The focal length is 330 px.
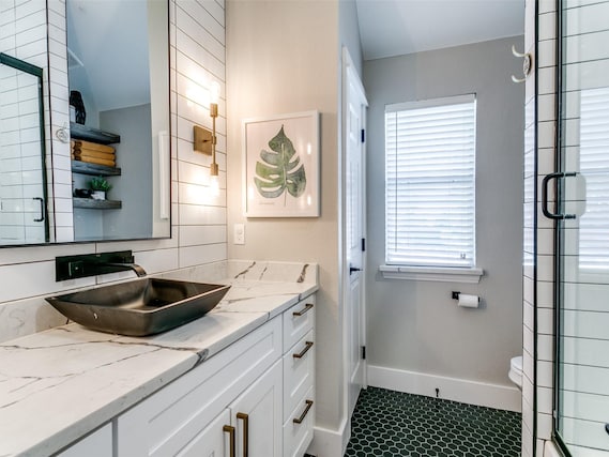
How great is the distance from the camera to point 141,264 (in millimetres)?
1413

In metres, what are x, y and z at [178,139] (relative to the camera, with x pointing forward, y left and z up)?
(1.60, 0.61, 0.43)

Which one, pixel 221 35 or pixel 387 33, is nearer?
pixel 221 35

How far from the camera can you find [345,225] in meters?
1.84

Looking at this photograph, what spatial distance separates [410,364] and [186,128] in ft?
7.26

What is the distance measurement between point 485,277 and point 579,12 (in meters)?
1.58

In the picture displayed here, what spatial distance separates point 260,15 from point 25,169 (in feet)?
4.88

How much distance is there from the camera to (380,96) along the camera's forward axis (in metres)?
2.50

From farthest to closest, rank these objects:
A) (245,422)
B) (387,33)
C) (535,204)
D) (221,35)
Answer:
1. (387,33)
2. (221,35)
3. (535,204)
4. (245,422)

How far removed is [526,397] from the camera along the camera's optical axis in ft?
4.62

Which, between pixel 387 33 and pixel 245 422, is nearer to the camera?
pixel 245 422

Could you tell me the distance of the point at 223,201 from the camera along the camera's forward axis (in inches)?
76.3

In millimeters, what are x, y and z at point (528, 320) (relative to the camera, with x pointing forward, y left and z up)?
(1373, -937, -385)

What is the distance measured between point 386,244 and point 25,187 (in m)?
2.12

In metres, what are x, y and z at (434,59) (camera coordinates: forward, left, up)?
(2.37, -0.93, 1.22)

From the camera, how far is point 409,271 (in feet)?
7.95

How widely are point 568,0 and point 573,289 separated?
108 centimetres

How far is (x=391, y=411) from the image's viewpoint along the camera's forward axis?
7.31 ft

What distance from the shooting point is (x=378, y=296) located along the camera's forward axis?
8.29 ft

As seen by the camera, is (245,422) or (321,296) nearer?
(245,422)

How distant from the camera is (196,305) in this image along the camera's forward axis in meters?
1.06

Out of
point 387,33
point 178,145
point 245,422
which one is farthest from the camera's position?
point 387,33

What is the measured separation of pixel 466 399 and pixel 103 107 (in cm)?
276
